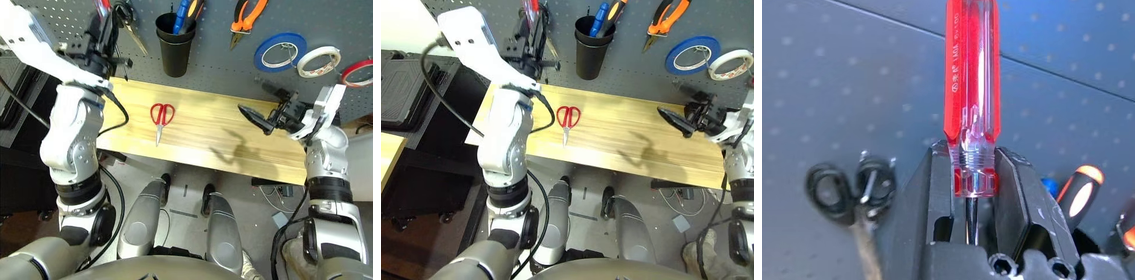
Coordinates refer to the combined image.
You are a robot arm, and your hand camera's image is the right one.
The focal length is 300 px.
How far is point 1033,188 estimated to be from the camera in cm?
9.3

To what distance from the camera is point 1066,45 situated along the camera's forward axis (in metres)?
0.235

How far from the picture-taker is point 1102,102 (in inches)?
9.94

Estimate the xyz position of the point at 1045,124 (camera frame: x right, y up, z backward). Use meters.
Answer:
(0.085, 0.013, -0.256)

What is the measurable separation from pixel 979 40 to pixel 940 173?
0.188ft

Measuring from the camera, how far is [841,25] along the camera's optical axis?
0.727 feet

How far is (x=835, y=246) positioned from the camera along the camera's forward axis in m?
0.288

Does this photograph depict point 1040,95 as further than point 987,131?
Yes

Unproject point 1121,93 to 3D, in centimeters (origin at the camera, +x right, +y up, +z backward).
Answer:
(15.0, 4.1, -25.0)

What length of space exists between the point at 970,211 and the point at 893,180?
15.4 centimetres

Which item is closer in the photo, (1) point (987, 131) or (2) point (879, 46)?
(1) point (987, 131)

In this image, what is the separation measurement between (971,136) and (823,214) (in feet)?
0.687

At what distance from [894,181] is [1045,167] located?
0.450 feet

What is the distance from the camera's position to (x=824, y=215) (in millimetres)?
270

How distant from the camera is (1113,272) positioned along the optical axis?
0.064 meters

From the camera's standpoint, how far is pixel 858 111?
0.243 meters
